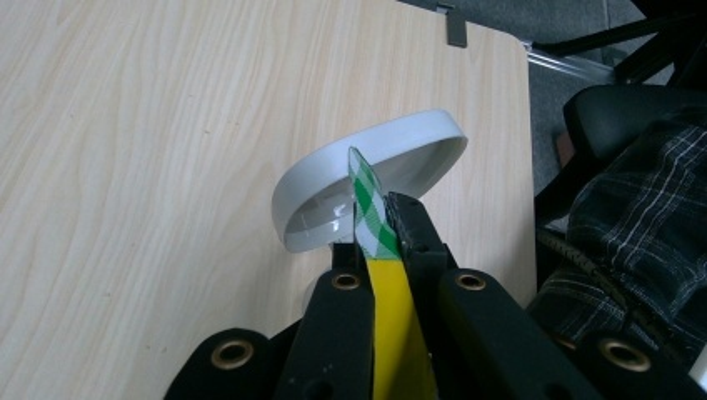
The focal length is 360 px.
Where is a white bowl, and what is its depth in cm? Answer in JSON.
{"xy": [367, 142], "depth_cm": 10.6}
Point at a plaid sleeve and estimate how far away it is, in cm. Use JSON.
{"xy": [641, 207], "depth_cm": 25.4}
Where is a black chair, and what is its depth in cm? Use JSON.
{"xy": [616, 107], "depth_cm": 34.9}
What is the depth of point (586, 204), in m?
0.279
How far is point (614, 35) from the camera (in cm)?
118.0
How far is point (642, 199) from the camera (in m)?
0.257
